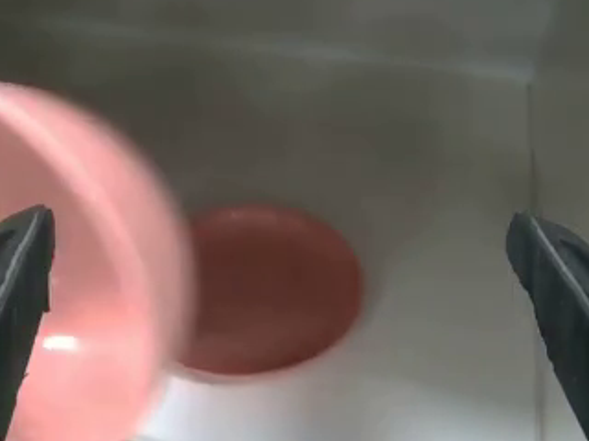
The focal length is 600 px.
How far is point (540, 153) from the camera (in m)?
0.540
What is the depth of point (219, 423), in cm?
37.3
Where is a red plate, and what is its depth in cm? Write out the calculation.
Location: (277, 261)
Endpoints: (199, 287), (360, 302)
Apparent size = sqrt((360 - 199)**2 + (302 - 287)**2) = 162 px
Real size ~ 11.7 cm
Depth = focal length * real size / apparent size = 600 * 11.7 / 162 = 43.3 cm
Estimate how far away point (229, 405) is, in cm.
38.2
